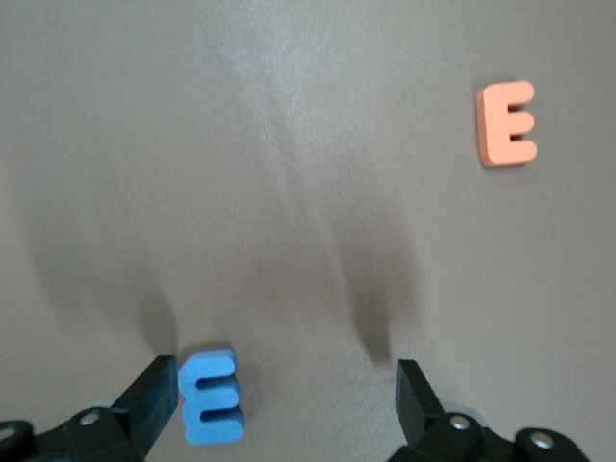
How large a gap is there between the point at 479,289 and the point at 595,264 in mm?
52

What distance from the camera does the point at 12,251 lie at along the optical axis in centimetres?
15.4

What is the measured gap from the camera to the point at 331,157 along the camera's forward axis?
15.5cm

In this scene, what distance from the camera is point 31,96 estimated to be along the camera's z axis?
15.0 cm

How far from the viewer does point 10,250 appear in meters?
0.154

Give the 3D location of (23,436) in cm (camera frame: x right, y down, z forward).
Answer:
(-7.5, 5.3, 9.7)

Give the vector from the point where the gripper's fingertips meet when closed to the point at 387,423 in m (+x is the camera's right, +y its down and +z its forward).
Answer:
(0.044, 0.022, 0.001)

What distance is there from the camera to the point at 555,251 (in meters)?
0.161

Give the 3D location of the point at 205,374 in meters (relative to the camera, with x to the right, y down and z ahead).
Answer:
(-0.044, 0.058, 0.154)

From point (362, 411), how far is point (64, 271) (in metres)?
0.141

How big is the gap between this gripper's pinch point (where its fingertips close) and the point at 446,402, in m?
0.072

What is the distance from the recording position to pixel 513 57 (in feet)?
0.505

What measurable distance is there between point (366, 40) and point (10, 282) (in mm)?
179

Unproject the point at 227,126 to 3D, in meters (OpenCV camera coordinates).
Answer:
(-0.034, -0.045, 0.153)

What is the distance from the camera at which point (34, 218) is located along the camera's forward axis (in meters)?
0.153

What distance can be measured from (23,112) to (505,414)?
0.243 m

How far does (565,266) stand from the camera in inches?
6.37

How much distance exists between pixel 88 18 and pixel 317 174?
11.1cm

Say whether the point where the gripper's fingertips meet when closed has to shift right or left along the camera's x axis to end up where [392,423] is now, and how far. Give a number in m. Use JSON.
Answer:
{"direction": "right", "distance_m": 0.046}

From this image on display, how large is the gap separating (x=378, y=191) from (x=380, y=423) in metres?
0.102

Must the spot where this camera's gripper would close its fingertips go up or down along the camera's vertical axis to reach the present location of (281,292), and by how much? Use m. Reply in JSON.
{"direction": "up", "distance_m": 0.038}

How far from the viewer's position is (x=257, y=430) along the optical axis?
6.44 inches
